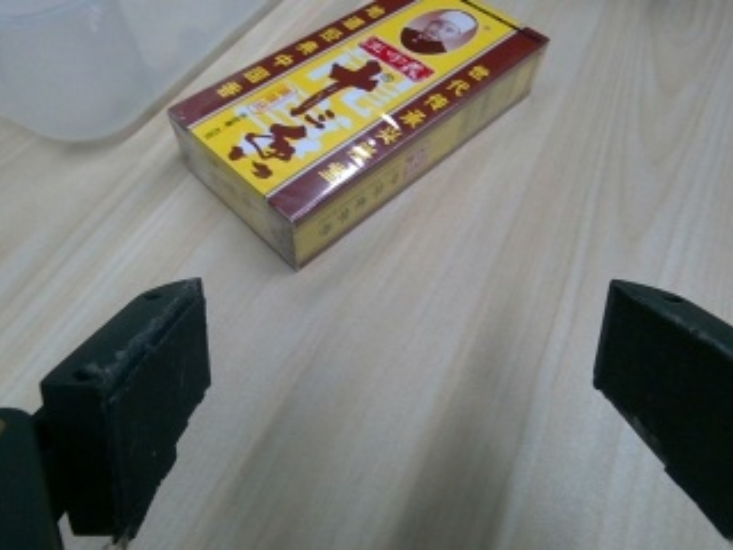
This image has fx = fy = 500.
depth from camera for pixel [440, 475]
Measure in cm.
11.8 centimetres
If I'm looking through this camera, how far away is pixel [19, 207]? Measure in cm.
15.3 centimetres
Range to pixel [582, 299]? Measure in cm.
14.7 centimetres
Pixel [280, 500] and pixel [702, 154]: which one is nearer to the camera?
pixel [280, 500]
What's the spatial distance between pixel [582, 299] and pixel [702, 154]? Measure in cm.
8.6 centimetres
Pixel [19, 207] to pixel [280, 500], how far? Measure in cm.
12.2 centimetres
